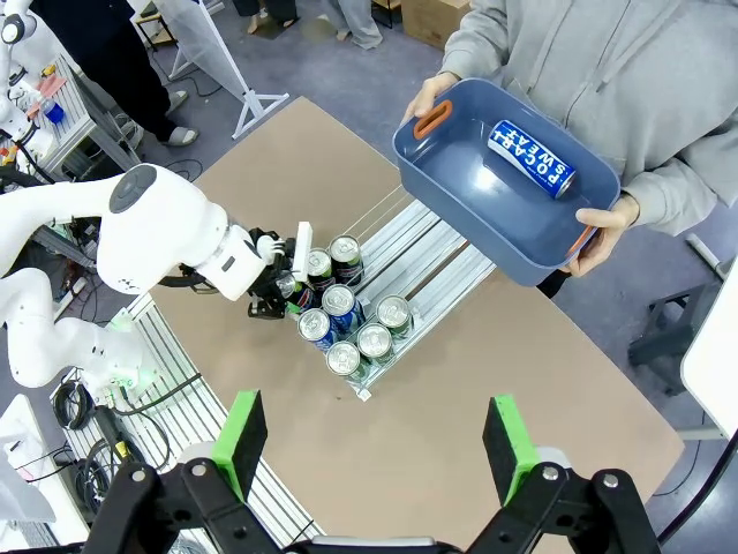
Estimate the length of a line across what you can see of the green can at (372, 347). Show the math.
True size ≈ 5.1 cm
Edge pixels: (364, 356), (389, 331)
Size in the image = sqrt((389 - 364)^2 + (356 - 331)^2) = 35 px
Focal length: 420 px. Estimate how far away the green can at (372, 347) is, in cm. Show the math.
Distance = focal length * true size / size in the image = 420 * 5.1 / 35 = 61.2 cm
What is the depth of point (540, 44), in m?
0.521
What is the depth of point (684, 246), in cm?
161.4
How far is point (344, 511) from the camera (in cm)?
66.8
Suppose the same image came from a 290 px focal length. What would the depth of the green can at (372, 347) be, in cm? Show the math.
Distance = focal length * true size / size in the image = 290 * 5.1 / 35 = 42.3 cm
